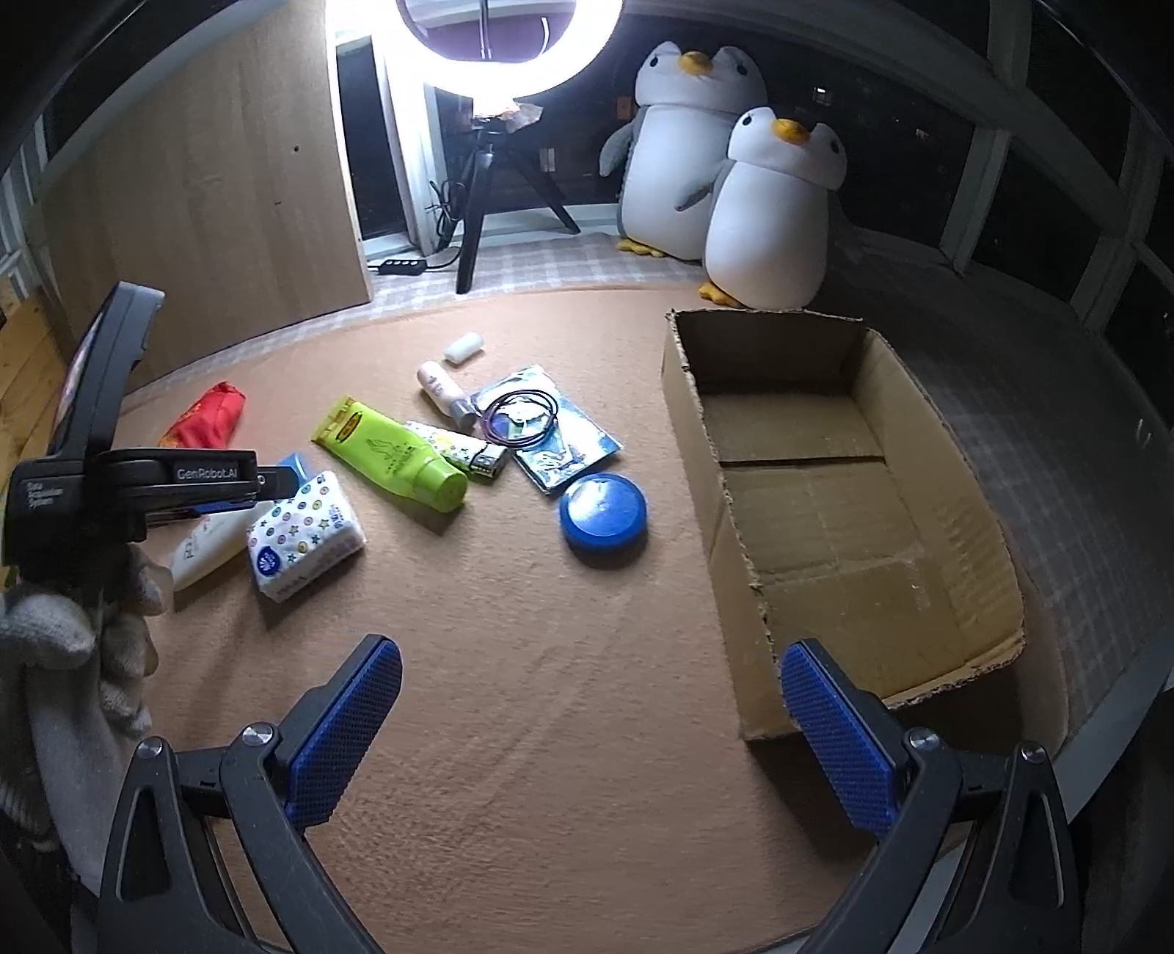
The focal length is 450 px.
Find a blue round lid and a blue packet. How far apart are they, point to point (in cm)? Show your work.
Blue round lid: pixel (601, 508), depth: about 25.9 cm
Blue packet: pixel (577, 445), depth: about 29.4 cm
Offset in the image plane: about 4.3 cm
Depth offset = 29.4 - 25.9 = 3.5 cm
Distance = sqrt(offset in the image plane^2 + depth offset^2) = sqrt(4.3^2 + 3.5^2) = 5.5 cm
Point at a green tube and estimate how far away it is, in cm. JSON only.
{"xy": [376, 445], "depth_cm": 28.9}
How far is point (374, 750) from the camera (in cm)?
19.4
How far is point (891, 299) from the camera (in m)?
0.45
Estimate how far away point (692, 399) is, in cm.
23.6
